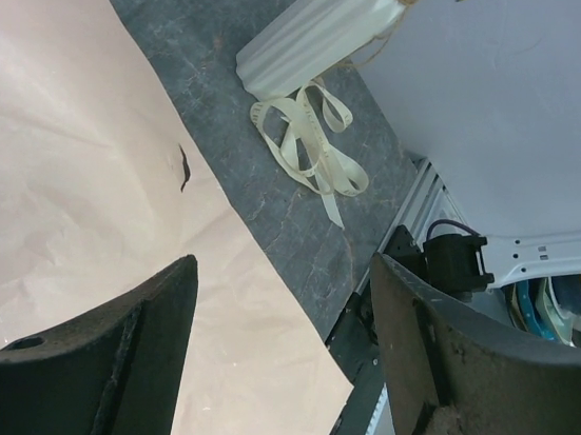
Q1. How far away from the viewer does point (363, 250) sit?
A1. 60.9 cm

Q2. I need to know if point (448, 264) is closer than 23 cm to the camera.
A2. no

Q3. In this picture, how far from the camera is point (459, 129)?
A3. 75.7 cm

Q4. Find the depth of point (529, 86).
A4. 66.1 cm

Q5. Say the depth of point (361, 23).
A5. 40.9 cm

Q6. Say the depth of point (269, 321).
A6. 45.1 cm

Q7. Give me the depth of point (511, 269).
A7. 50.5 cm

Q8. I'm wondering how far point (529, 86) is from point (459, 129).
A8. 13.2 cm

